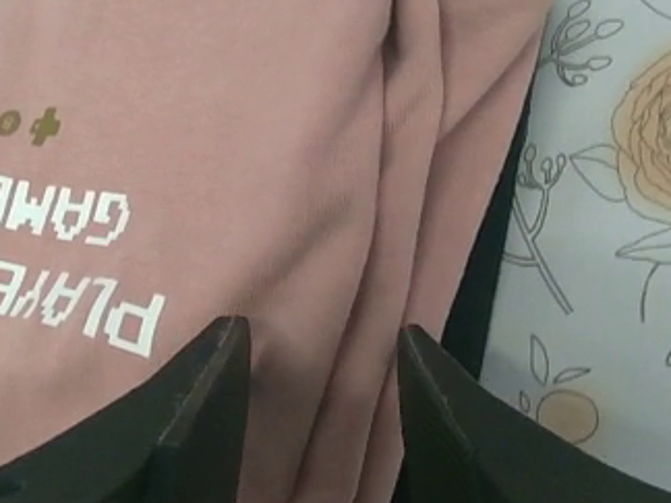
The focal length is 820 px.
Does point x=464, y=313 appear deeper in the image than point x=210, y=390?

Yes

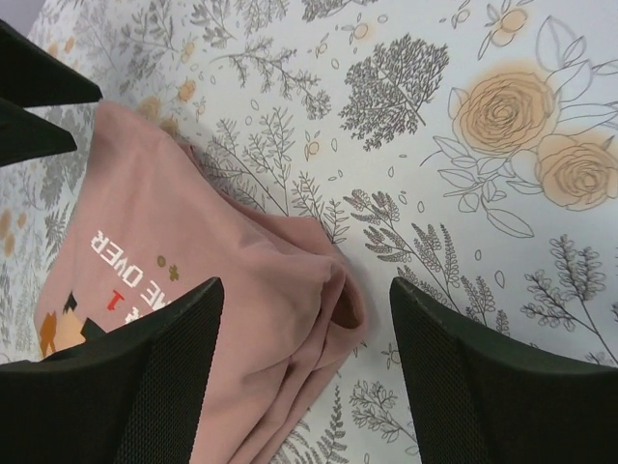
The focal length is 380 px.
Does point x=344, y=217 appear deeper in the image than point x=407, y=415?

Yes

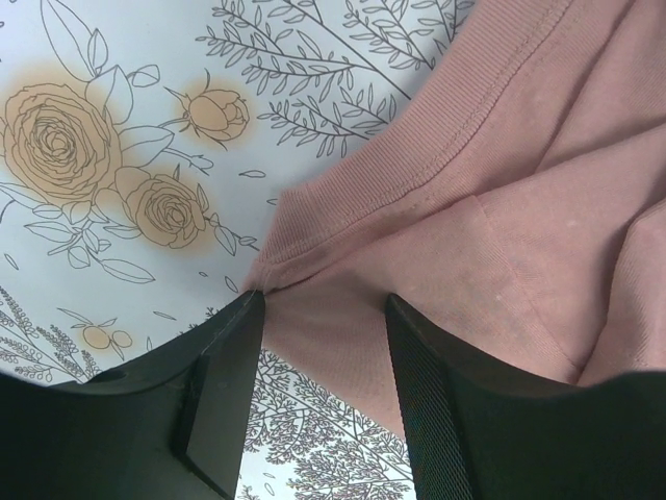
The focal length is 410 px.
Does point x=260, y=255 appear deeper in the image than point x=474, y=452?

Yes

